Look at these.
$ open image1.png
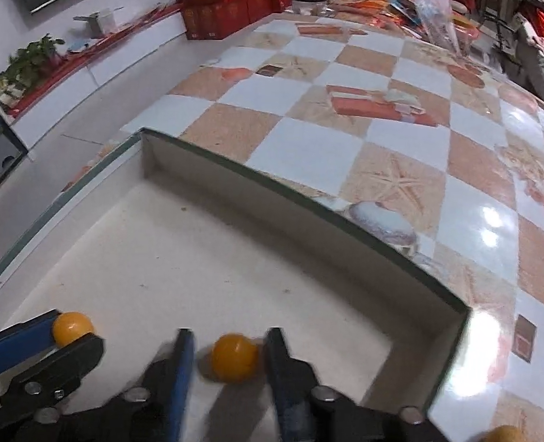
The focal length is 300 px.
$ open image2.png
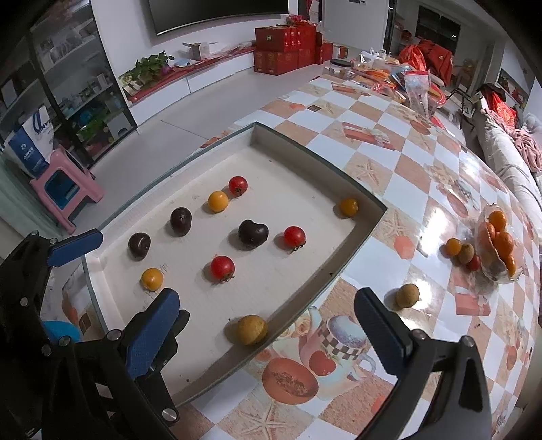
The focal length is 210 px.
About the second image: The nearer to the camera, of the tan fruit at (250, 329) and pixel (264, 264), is the tan fruit at (250, 329).
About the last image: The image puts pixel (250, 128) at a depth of 26.4 cm.
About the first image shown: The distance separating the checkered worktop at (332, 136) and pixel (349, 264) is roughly 11.4 cm.
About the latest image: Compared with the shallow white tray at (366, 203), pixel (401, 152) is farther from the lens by 7.9 cm.
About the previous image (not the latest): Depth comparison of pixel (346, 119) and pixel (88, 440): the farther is pixel (346, 119).
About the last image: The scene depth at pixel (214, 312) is 17.5 cm.
